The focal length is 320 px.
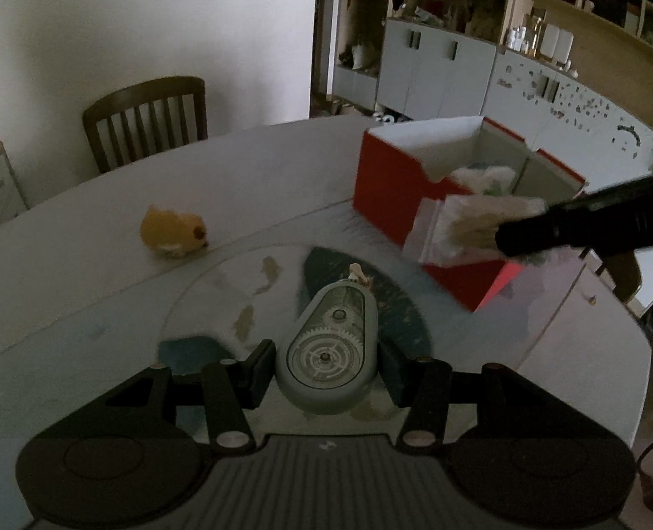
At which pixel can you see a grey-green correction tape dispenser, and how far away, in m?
[330,348], 0.140 m

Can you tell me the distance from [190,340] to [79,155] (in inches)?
41.97

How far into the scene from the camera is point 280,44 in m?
1.04

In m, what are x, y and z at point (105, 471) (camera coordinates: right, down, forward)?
(-0.044, 0.040, 0.041)

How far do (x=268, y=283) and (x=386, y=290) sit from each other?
117 mm

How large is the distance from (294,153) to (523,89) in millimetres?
1778

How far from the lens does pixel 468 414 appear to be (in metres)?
0.23

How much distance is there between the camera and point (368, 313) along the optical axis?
15.6cm

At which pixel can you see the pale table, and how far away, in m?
(266, 170), 0.460 m

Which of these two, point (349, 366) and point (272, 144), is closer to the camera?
point (349, 366)

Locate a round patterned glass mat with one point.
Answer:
(228,293)

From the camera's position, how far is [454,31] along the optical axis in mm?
1598

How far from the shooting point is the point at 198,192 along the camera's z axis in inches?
16.21

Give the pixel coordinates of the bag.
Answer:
(461,225)

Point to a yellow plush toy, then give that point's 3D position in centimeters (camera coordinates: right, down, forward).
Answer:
(173, 234), at (-15.8, -3.2, 30.1)

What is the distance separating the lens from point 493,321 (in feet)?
0.97

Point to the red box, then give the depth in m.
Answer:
(389,196), 0.340 m

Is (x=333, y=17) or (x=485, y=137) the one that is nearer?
(x=485, y=137)

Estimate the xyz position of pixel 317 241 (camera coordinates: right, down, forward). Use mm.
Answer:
(-10, -26, 357)

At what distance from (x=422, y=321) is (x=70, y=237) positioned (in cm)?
46.1

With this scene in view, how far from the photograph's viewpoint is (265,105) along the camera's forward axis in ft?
3.94

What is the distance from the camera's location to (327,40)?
247.3 cm

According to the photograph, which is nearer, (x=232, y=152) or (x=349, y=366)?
(x=349, y=366)
